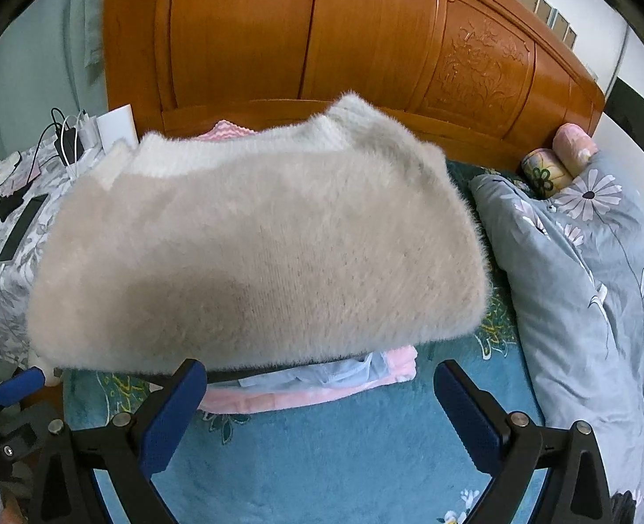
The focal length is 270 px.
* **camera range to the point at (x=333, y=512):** 21.6 cm
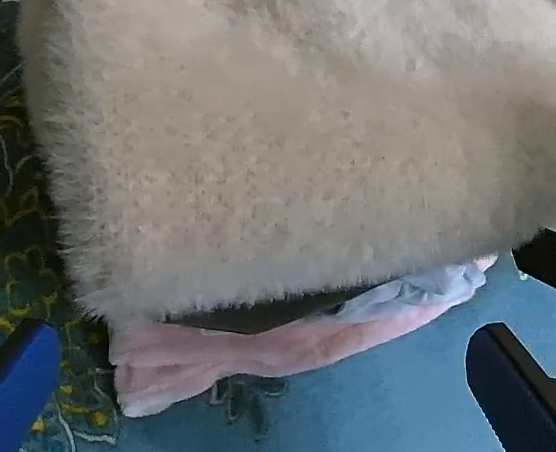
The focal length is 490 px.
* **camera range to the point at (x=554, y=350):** 50.1 cm
